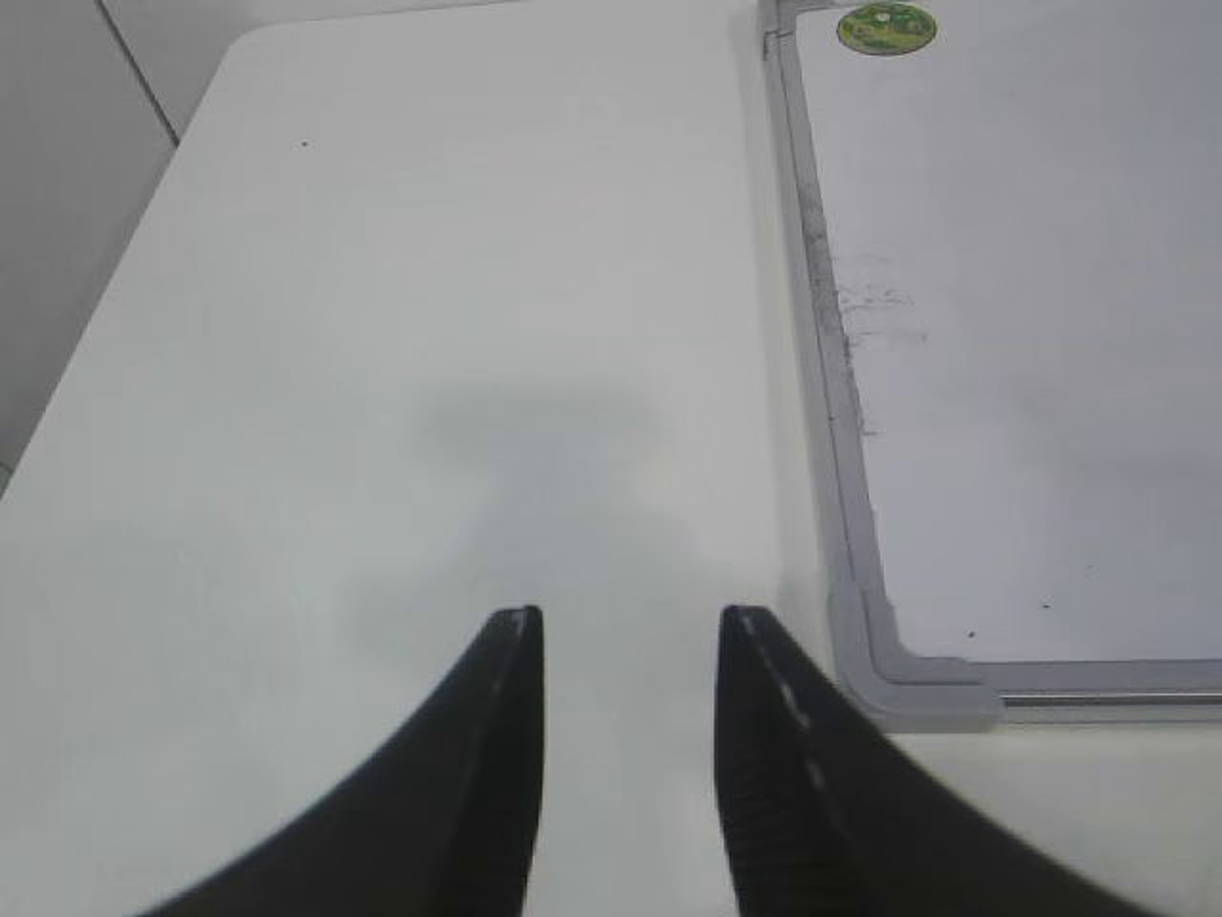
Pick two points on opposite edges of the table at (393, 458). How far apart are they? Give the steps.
True span ≈ 34.1 cm
Opposite edges: (23, 458), (808, 458)
Span in the image = 808 - 23 = 785 px
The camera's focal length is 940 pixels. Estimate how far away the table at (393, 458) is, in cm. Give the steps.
Distance from the camera = focal length × true span / span in the image = 940 × 34.1 / 785 = 40.8 cm
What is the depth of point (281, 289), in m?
0.474
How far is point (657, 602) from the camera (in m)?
0.341
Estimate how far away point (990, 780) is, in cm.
29.0
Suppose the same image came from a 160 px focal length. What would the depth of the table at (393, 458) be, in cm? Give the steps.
Distance from the camera = focal length × true span / span in the image = 160 × 34.1 / 785 = 7.0 cm
